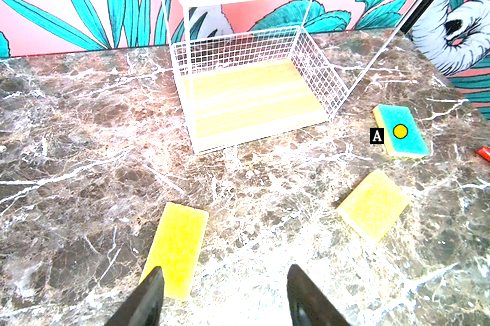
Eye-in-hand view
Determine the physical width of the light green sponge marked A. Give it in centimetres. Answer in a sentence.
I'd estimate 7.9cm.

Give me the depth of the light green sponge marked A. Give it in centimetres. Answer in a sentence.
The camera is 41.2cm from the light green sponge marked A.

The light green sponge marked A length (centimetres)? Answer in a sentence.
I'd guess 11.9cm.

